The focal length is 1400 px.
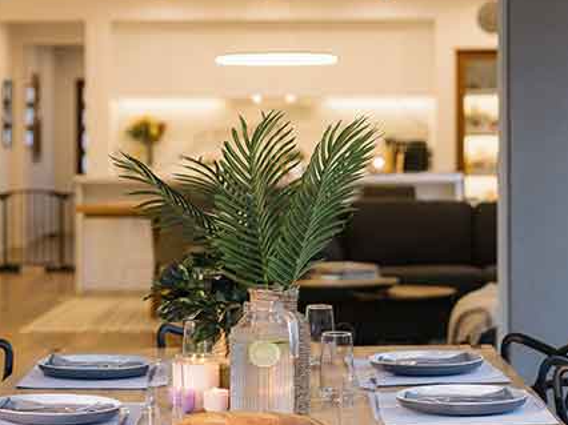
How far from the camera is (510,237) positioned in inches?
193

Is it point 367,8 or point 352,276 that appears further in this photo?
point 367,8

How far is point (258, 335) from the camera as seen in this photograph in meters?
2.58

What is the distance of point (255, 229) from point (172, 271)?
0.21 m

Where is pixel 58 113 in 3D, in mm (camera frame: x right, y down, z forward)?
(-3145, -1373, 19391)

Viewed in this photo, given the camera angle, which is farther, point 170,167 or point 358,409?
point 170,167

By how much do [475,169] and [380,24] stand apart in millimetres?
1659

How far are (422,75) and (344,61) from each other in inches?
29.4

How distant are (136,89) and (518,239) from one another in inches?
347

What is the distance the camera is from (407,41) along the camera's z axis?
13313 millimetres

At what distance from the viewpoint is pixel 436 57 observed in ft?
42.9

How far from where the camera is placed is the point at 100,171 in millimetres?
12916

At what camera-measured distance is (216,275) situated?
2.79m

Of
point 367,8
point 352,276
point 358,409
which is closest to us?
point 358,409

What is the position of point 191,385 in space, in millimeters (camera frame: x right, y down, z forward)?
(-180, 336, 2708)

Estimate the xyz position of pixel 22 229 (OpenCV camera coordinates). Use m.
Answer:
(-3.00, 0.20, 15.98)

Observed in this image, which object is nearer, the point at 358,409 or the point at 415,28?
the point at 358,409

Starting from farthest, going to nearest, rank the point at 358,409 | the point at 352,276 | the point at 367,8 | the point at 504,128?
the point at 367,8 > the point at 352,276 > the point at 504,128 > the point at 358,409

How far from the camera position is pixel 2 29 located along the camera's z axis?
51.5 ft

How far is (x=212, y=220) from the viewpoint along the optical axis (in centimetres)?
278

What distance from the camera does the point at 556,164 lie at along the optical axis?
16.1ft

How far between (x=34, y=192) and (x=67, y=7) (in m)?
3.13

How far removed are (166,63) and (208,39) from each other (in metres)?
0.47
